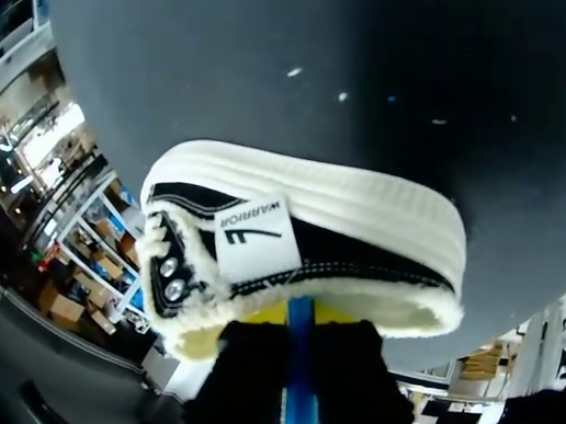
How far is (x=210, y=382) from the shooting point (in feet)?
0.164

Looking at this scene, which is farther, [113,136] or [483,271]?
[113,136]

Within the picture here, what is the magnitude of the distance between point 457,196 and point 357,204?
0.162ft

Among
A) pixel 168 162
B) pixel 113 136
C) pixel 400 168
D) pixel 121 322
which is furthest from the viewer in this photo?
pixel 121 322

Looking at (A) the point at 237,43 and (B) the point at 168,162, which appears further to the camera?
(B) the point at 168,162

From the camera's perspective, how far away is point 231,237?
97mm

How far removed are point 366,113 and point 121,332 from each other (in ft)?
15.886

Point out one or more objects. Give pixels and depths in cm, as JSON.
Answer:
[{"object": "white label", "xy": [256, 241], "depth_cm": 9.3}]

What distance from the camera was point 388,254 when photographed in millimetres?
74

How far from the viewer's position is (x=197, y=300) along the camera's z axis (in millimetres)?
85

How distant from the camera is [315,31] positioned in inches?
2.53

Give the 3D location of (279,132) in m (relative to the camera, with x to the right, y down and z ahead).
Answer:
(-0.002, -0.040, 0.111)

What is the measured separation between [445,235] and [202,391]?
9.8cm

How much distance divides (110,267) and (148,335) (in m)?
2.118

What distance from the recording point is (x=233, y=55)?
0.088 m

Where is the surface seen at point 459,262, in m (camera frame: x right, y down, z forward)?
(0.070, 0.020, 0.070)

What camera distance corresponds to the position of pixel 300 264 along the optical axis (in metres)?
0.085

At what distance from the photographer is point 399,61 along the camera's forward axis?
58 mm
